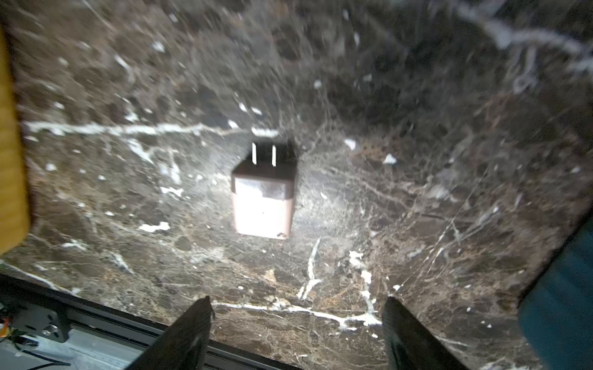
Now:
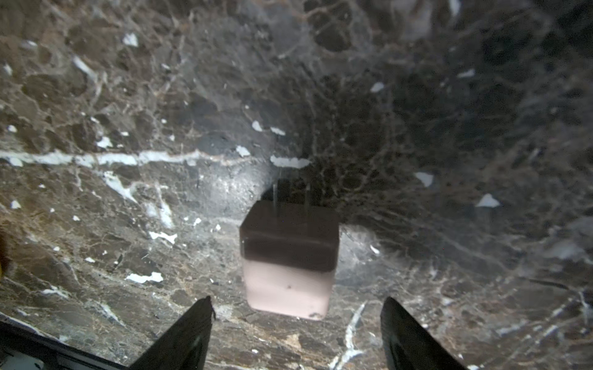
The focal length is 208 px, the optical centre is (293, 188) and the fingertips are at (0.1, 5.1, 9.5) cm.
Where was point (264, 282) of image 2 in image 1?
[246, 210]
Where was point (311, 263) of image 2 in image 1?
[278, 195]
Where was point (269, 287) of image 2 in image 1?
[250, 213]
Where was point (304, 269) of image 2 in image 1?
[273, 199]
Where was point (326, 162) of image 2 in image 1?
[289, 132]
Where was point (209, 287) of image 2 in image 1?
[206, 232]
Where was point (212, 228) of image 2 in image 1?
[210, 183]
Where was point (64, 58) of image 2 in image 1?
[109, 56]
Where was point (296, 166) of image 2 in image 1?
[269, 135]
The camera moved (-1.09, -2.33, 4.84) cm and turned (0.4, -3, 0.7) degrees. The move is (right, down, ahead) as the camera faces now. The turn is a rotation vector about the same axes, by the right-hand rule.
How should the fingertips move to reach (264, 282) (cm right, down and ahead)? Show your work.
In image 1: (246, 210)
Lens distortion: small
Corrected for the turn = (246, 210) rotated by (-0.4, 3, -0.7) degrees = (258, 212)
Shift in y = 212 - 282 = -70 px
Pixels from centre = 212 - 188 = 24 px
Depth = (focal length * move down - pixels from centre * move ahead) / shift = (208 * (-2.33) - 24 * 4.84) / (-70) = (-484.64 - 116.16) / (-70) = -600.8 / (-70) = 8.6 cm
Right of the camera ≈ -1.2 cm
Down from the camera ≈ 3.6 cm
Offset = (right, down, depth) - fingertips = (-1.2, 3.6, 8.6) - (0.1, 5.1, 9.5) = (-1.3, -1.5, -0.9) cm
Between the fingers? maybe
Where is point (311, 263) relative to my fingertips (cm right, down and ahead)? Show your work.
In image 1: (278, 195)
Lens distortion: small
Corrected for the turn = (278, 195) rotated by (-0.4, 3, -0.7) degrees = (289, 197)
Shift in y = 197 - 263 = -66 px
Pixels from centre = 197 - 188 = 9 px
Depth = (focal length * move down - pixels from centre * move ahead) / shift = (208 * (-2.33) - 9 * 4.84) / (-66) = (-484.64 - 43.56) / (-66) = -528.2 / (-66) = 8.0 cm
Right of the camera ≈ 0.7 cm
Down from the camera ≈ 2.7 cm
Offset = (right, down, depth) - fingertips = (0.7, 2.7, 8.0) - (0.1, 5.1, 9.5) = (0.6, -2.4, -1.5) cm
Between the fingers? no
